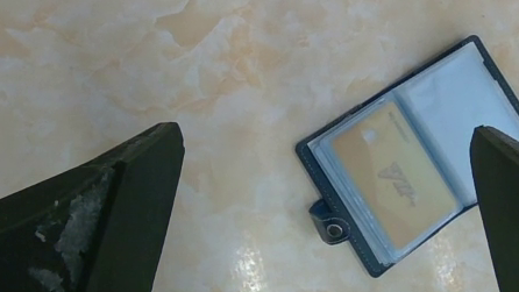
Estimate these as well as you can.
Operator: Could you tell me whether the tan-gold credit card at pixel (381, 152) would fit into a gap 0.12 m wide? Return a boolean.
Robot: true
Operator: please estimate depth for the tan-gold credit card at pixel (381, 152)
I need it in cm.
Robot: 33.9 cm
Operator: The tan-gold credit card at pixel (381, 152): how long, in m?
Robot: 0.085 m
